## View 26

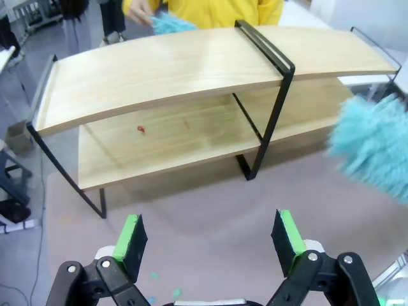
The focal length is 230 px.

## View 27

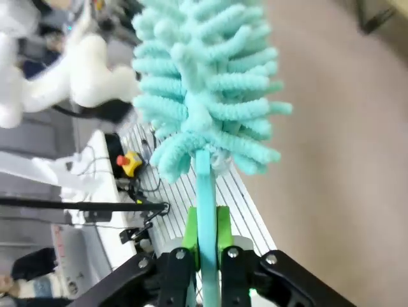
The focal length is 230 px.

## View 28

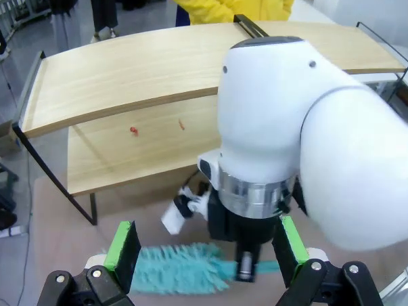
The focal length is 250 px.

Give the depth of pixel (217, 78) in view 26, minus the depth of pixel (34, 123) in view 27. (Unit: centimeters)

-267.2 cm

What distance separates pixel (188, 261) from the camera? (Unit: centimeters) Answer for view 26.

50.3 cm

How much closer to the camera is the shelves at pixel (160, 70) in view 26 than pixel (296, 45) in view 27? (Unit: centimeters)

10.8 cm

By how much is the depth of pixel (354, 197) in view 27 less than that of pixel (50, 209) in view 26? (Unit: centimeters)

19.4 cm

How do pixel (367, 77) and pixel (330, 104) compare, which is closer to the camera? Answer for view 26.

Pixel (330, 104)

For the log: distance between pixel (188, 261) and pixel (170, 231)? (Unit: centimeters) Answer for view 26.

8.6 cm

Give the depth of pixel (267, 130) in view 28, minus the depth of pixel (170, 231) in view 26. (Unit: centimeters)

-34.6 cm

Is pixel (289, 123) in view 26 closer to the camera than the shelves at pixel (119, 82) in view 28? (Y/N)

N

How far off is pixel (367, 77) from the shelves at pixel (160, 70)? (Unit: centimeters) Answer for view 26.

118.0 cm

